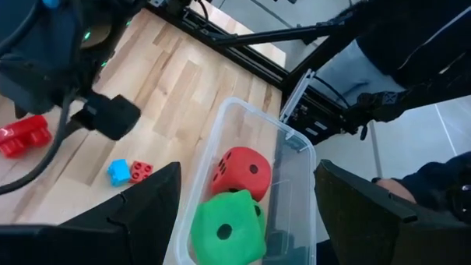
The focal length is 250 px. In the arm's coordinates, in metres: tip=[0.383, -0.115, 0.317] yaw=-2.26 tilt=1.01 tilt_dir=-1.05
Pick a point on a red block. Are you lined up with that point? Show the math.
Red block: at (243, 171)
Spot straight below the gripper: (119, 250)
Error right in the image ≈ 0.165 m
Error up in the image ≈ 0.124 m
Image right, in the arm's axes = (cos(yaw), sin(yaw)) = (cos(-2.26), sin(-2.26)) = (-0.636, -0.772)
Image up, in the arm's axes = (-sin(yaw), cos(yaw)) = (0.772, -0.636)
Move = error right × image right + error up × image up = 0.165 × (-0.636, -0.772) + 0.124 × (0.772, -0.636) = (-0.009, -0.206) m
New position = tip + move = (0.383, -0.115) + (-0.009, -0.206) = (0.374, -0.321) m
Distance to move = √((-0.009)² + (-0.206)²) = 0.206 m
Lined up (within 0.02 m)? 0.206 ≥ 0.02, so no
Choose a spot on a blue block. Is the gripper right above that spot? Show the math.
Blue block: at (118, 171)
Spot straight below the gripper: (119, 250)
Error right in the image ≈ -0.027 m
Error up in the image ≈ 0.102 m
Image right, in the arm's axes = (cos(yaw), sin(yaw)) = (cos(-2.26), sin(-2.26)) = (-0.636, -0.772)
Image up, in the arm's axes = (-sin(yaw), cos(yaw)) = (0.772, -0.636)
Move = error right × image right + error up × image up = -0.027 × (-0.636, -0.772) + 0.102 × (0.772, -0.636) = (0.096, -0.044) m
New position = tip + move = (0.383, -0.115) + (0.096, -0.044) = (0.479, -0.159) m
Distance to move = √(0.096² + (-0.044)²) = 0.106 m
Lined up (within 0.02 m)? 0.106 ≥ 0.02, so no
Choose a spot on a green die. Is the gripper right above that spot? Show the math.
Green die: at (227, 228)
Spot straight below the gripper: (119, 250)
Error right in the image ≈ 0.094 m
Error up in the image ≈ 0.014 m
Image right, in the arm's axes = (cos(yaw), sin(yaw)) = (cos(-2.26), sin(-2.26)) = (-0.636, -0.772)
Image up, in the arm's axes = (-sin(yaw), cos(yaw)) = (0.772, -0.636)
Move = error right × image right + error up × image up = 0.094 × (-0.636, -0.772) + 0.014 × (0.772, -0.636) = (-0.049, -0.081) m
New position = tip + move = (0.383, -0.115) + (-0.049, -0.081) = (0.334, -0.196) m
Distance to move = √((-0.049)² + (-0.081)²) = 0.095 m
Lined up (within 0.02 m)? 0.095 ≥ 0.02, so no
